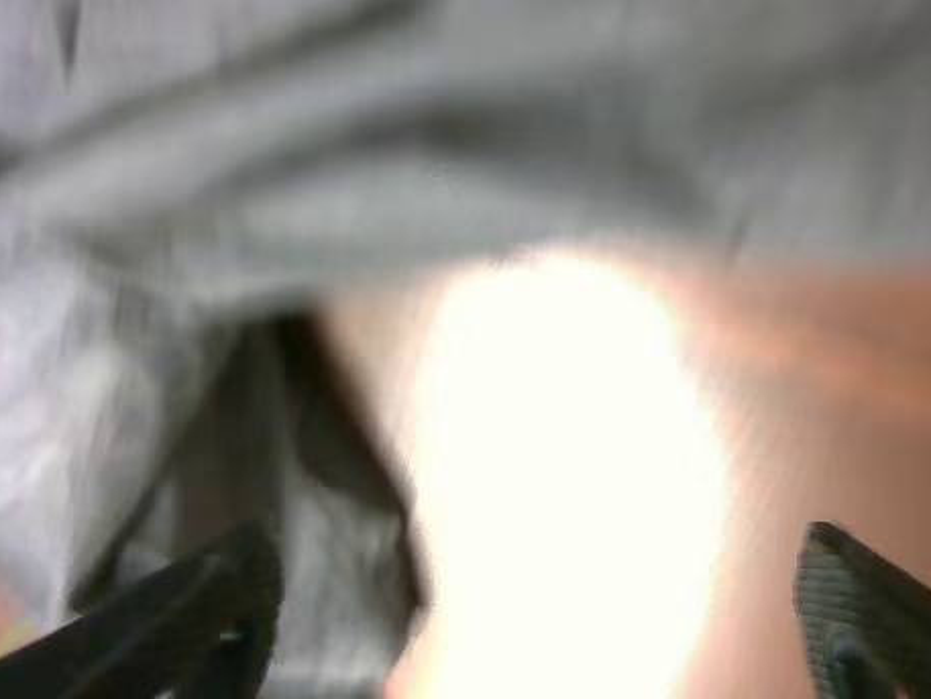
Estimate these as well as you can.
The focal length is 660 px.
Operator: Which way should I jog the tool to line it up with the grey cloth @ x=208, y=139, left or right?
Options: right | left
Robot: left
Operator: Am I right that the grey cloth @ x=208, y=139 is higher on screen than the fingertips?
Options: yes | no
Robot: yes
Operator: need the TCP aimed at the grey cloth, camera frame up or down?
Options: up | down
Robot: up
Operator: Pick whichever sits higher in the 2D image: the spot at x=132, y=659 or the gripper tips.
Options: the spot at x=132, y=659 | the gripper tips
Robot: the gripper tips
